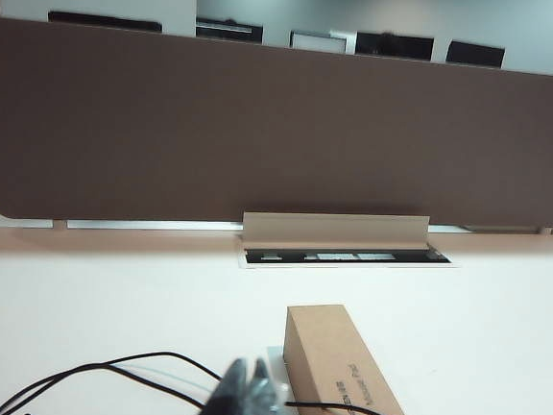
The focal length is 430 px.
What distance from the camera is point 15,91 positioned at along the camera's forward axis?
2.314 ft

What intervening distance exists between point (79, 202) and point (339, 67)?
1.702ft

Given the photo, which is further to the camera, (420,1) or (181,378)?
(420,1)

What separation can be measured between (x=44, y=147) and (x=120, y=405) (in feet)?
1.620

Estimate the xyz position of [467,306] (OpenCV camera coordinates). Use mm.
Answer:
(289, 151, 656)

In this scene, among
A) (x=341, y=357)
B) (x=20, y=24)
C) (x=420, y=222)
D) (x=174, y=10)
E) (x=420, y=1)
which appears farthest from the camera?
(x=420, y=1)

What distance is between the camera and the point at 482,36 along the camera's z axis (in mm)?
3663

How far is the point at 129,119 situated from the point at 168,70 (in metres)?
0.107

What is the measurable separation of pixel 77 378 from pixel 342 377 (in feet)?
0.890

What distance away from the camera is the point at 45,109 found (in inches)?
28.45

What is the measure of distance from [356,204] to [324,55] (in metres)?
0.294

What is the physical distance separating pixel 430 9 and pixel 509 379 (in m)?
3.766

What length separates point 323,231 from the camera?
0.839 meters

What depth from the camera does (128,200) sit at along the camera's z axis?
804 mm

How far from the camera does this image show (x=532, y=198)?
930 millimetres

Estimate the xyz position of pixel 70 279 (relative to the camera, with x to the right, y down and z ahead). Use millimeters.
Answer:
(-296, 103, 644)

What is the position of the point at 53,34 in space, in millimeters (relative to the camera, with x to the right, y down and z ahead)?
(-342, -266, 679)

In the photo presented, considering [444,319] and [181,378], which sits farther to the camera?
[444,319]

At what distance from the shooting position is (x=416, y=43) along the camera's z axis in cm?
207.7

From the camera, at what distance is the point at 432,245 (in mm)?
873

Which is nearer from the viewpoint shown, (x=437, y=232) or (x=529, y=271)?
(x=529, y=271)

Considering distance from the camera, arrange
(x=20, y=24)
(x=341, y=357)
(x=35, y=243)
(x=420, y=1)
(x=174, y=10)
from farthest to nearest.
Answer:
(x=420, y=1) > (x=174, y=10) > (x=35, y=243) > (x=20, y=24) > (x=341, y=357)

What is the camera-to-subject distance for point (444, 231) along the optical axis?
96.0 centimetres
